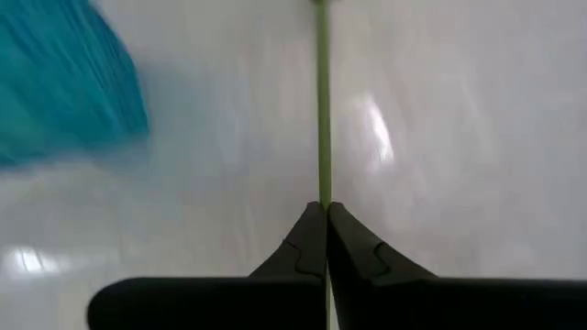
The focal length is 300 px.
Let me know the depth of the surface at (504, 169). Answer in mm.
Roughly 128 millimeters.
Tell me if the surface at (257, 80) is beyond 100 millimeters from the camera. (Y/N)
Y
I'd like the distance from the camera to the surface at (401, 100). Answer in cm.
Looks like 13.3 centimeters.
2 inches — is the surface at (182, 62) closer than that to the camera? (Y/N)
N
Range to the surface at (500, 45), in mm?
129 millimeters or so.
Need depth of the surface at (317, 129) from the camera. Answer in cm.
The surface at (317, 129) sits about 13.6 centimeters away.
